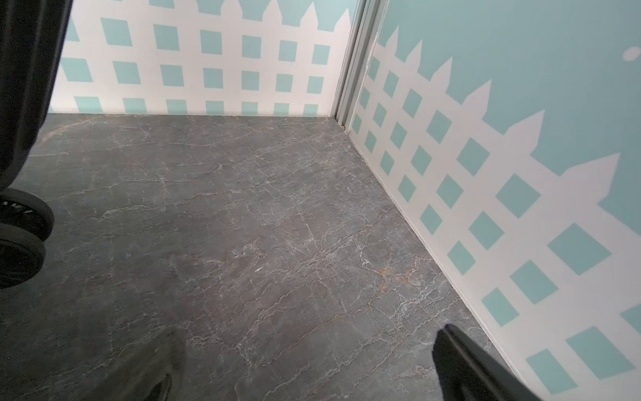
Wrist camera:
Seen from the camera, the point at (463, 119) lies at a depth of 31.7cm.
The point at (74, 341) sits 17.7cm from the camera.
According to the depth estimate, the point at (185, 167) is 32.6cm from the camera.
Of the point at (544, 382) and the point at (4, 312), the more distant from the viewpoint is the point at (544, 382).
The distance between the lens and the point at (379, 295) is 26.2cm.
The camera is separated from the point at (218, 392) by 17.8cm.
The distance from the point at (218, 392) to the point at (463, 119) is 35.0cm.
